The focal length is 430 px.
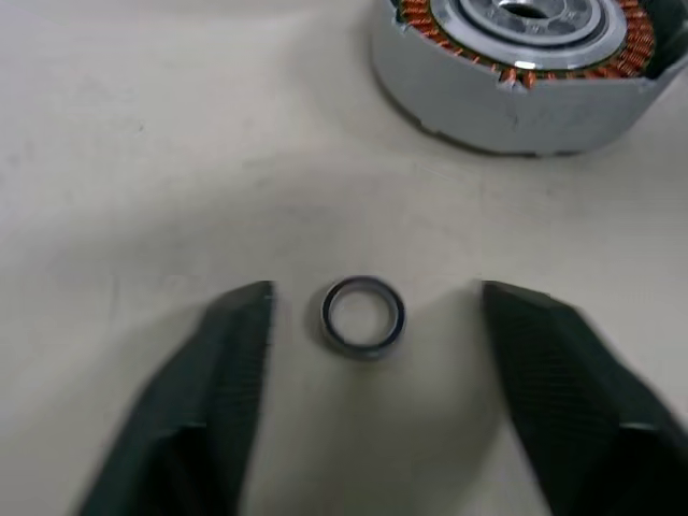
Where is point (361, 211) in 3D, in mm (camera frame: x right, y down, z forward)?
(5, -13, 120)

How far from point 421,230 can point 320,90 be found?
63 mm

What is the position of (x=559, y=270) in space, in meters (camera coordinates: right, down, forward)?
(0.058, 0.003, 0.113)

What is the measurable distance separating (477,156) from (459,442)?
0.084 meters

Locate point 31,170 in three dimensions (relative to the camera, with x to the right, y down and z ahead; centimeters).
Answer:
(-9.2, -2.6, 12.3)

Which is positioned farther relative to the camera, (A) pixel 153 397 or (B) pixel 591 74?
(B) pixel 591 74

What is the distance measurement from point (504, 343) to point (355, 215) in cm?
5.1

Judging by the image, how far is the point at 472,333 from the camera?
0.103 m

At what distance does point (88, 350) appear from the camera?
0.322 feet

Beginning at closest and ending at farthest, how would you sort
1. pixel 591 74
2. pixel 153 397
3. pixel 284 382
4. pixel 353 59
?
pixel 153 397, pixel 284 382, pixel 591 74, pixel 353 59

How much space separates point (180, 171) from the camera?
0.410 feet

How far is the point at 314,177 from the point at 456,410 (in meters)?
0.074

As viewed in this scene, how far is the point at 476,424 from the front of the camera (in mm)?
92

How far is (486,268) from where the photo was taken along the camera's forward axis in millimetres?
112

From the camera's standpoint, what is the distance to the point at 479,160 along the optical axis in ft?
0.429

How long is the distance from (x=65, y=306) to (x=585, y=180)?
5.89 inches

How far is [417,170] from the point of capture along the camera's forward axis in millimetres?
128

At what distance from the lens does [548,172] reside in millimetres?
130

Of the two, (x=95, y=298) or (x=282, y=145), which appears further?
(x=282, y=145)

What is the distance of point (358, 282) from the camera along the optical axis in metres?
0.107

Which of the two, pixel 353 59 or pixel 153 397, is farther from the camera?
pixel 353 59

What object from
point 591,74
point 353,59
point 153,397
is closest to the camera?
point 153,397

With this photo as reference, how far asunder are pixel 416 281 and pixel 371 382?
0.029m
